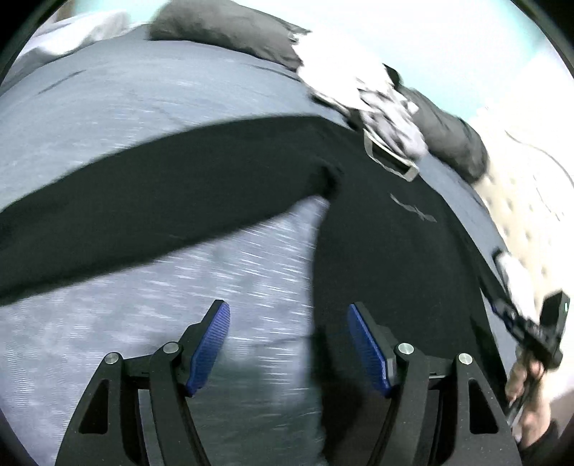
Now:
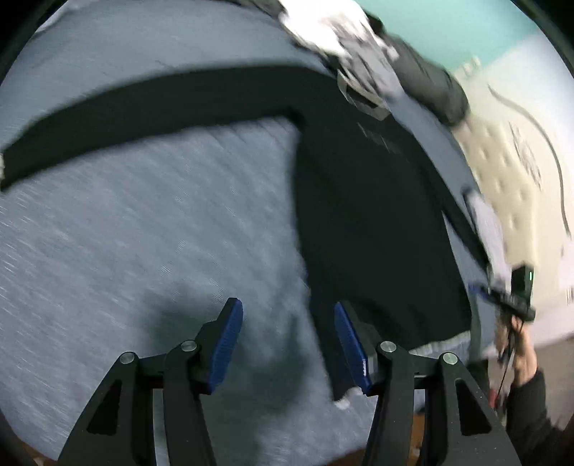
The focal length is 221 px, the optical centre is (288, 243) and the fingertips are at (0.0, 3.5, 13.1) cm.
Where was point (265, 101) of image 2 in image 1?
[284, 159]
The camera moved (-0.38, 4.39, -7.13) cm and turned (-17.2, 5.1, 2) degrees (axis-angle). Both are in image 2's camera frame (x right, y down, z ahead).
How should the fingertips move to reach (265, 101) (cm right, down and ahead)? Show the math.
Same point in image 1: (284, 159)
Lens distortion: too large to triangulate
Depth ≈ 25.2 cm
Right of the camera ≈ -3.1 cm
Down from the camera ≈ -19.0 cm
From the fingertips = (right, down, depth) - fingertips = (-3.1, -19.0, 25.2) - (0.0, 3.5, 13.1) = (-3.1, -22.5, 12.1) cm
Between the fingers? no
